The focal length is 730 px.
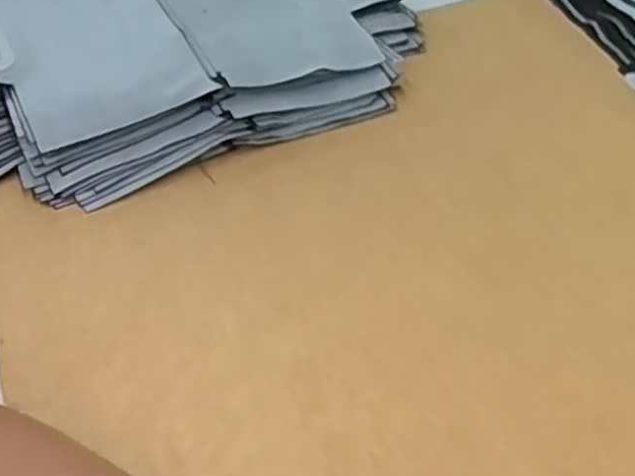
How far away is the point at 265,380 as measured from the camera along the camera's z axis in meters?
0.385

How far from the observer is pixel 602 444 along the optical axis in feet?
1.241

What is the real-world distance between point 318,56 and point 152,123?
12.9 centimetres

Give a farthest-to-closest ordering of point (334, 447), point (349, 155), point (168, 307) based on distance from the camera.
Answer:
point (349, 155)
point (168, 307)
point (334, 447)

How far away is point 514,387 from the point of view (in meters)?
0.393

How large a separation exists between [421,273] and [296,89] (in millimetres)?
158

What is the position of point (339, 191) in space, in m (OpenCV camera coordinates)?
(0.013, -0.030, 0.475)

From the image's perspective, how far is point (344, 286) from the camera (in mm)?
428

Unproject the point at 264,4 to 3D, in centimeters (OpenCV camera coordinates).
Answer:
(-4.0, -17.5, 54.9)

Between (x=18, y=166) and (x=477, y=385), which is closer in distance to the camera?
(x=477, y=385)

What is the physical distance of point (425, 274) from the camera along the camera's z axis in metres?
0.438

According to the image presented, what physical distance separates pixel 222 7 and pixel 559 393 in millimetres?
346

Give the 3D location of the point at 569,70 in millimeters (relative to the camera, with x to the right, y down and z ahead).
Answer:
(190, -128, 582)

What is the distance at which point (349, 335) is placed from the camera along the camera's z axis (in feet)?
1.330

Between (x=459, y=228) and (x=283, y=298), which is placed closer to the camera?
(x=283, y=298)

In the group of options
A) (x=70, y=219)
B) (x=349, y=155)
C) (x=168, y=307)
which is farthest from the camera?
(x=349, y=155)

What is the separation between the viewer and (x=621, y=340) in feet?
1.378

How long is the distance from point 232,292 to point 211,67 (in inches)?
6.09

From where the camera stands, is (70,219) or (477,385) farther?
(70,219)

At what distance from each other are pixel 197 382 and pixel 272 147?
186mm

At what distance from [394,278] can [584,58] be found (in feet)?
0.909

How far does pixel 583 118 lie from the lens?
54.8 cm

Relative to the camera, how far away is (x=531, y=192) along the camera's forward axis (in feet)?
1.613
